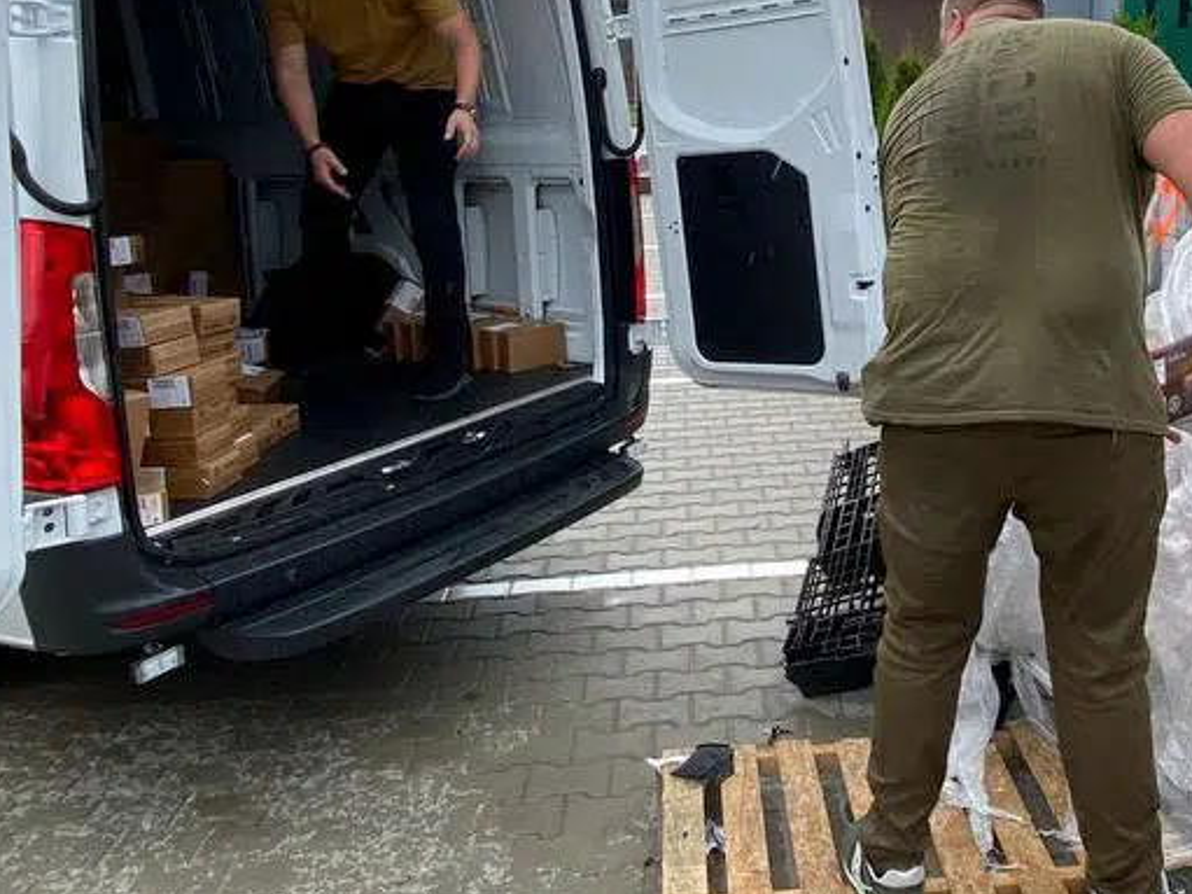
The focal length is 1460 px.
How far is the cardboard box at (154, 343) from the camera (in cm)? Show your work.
Edge pixels: (146, 296), (146, 378)
True size: about 19.4 cm
Apparent size = 378 - 296 = 82 px
Depth = focal length * true size / apparent size = 1460 * 19.4 / 82 = 345.4 cm
